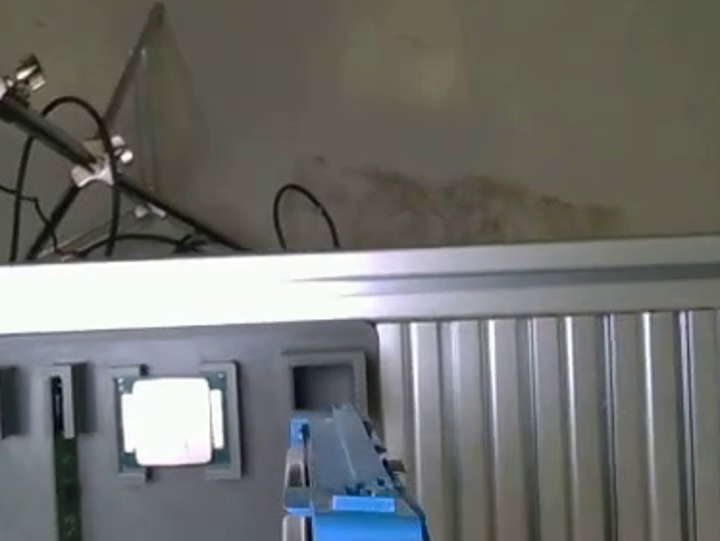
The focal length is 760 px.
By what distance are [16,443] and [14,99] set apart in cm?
31.6

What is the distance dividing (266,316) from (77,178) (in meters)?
0.538

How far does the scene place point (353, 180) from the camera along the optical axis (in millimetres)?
1251

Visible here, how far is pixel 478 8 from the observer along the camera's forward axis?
1.301 m

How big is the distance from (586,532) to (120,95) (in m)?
0.808

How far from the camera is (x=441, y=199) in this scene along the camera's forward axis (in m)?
1.263

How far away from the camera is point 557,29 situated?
130.9cm

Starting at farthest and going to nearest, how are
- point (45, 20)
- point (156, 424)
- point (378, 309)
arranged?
point (45, 20), point (378, 309), point (156, 424)

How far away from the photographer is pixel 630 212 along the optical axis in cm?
128.9

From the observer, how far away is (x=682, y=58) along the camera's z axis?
1321 millimetres

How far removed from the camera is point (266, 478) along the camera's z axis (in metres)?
0.375

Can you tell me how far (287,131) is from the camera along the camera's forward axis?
1248mm

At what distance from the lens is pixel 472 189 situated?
1.269 metres

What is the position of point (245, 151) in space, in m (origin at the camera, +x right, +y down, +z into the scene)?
(-0.188, -0.193, 1.237)

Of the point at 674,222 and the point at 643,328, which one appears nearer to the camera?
the point at 643,328

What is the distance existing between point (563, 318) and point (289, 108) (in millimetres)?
925

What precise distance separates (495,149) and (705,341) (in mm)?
906

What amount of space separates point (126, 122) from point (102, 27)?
16.3 centimetres

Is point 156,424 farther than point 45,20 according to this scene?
No

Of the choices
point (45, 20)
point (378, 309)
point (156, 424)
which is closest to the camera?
point (156, 424)

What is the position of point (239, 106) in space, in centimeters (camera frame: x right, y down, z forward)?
(-19.8, -26.6, 124.3)

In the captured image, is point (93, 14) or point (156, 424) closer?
point (156, 424)

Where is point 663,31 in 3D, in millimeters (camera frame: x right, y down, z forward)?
(496, -392, 1324)
